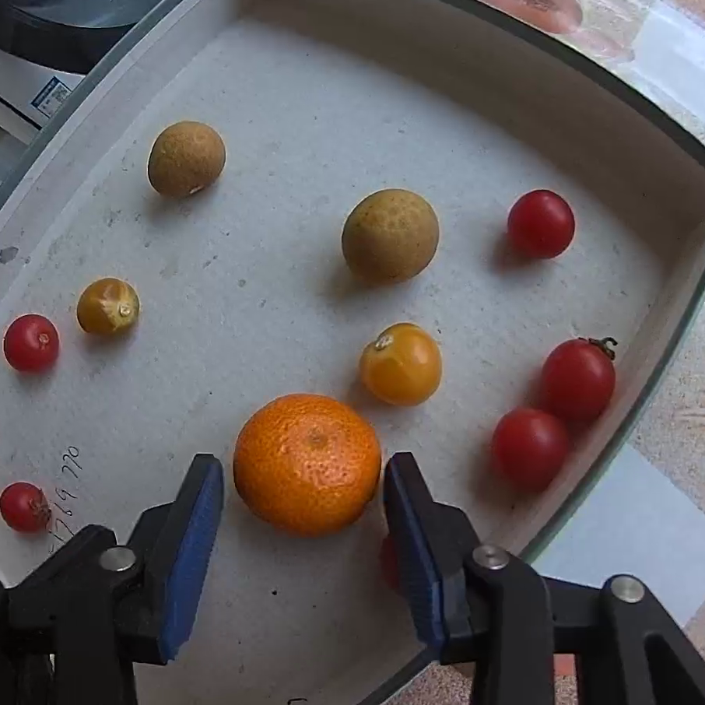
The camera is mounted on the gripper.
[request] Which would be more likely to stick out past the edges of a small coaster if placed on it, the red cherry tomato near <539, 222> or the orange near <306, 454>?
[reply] the orange
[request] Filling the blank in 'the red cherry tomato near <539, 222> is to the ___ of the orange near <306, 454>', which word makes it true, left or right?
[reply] right
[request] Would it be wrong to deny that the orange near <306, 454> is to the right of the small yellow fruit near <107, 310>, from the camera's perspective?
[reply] yes
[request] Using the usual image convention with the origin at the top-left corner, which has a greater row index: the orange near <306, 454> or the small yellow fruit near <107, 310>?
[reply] the orange
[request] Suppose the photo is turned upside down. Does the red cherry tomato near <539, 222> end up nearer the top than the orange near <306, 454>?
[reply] no
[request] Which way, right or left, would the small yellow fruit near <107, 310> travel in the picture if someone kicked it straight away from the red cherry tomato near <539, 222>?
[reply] left
